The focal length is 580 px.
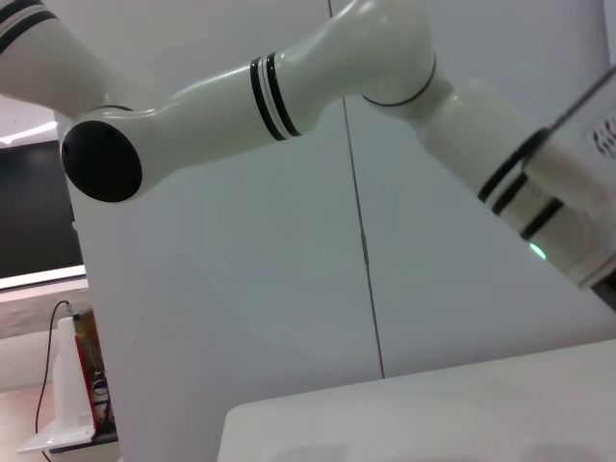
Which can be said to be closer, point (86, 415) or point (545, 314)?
point (545, 314)

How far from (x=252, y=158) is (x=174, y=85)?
14.6 cm

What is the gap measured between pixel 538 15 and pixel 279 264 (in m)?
0.52

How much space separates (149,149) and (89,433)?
2301 mm

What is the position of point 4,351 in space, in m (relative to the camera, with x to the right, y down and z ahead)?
(-2.246, 0.861, 4.262)

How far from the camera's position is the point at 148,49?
0.80 m

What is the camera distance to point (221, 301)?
0.82 metres

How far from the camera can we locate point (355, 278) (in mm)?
842

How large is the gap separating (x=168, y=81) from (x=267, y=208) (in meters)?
0.22

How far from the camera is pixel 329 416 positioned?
722 millimetres

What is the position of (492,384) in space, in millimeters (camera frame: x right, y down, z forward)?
(232, 198, 767)

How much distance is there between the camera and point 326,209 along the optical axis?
2.727 feet

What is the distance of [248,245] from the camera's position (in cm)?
82.3

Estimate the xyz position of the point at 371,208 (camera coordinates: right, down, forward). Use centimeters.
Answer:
(8.1, -3.6, 83.8)

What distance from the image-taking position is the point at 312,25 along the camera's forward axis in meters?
0.83

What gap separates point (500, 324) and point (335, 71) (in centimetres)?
61.1

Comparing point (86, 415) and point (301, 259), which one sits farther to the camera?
point (86, 415)

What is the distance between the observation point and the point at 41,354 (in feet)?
13.73

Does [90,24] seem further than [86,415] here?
No

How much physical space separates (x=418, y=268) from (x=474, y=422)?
253mm

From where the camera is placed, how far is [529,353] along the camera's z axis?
88.4 centimetres
